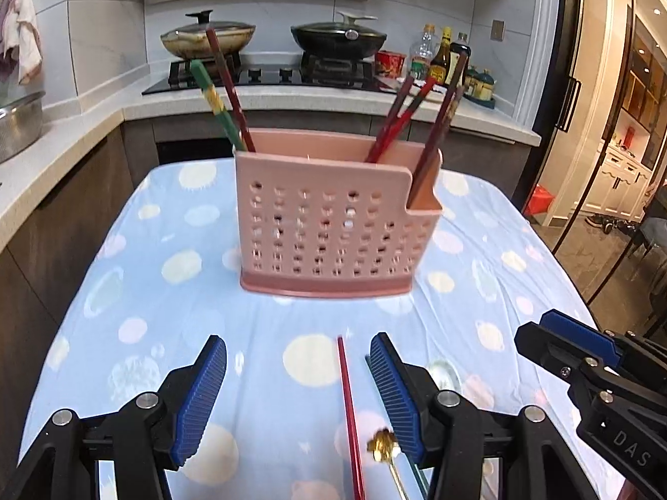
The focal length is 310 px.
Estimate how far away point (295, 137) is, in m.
0.265
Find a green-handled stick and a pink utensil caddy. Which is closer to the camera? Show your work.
Green-handled stick: at (196, 68), depth ~ 16.0 cm
Pink utensil caddy: at (327, 225), depth ~ 25.8 cm
Depths: 16.0 < 25.8
Closer: green-handled stick
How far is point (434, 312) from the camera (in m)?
0.305
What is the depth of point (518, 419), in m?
0.062
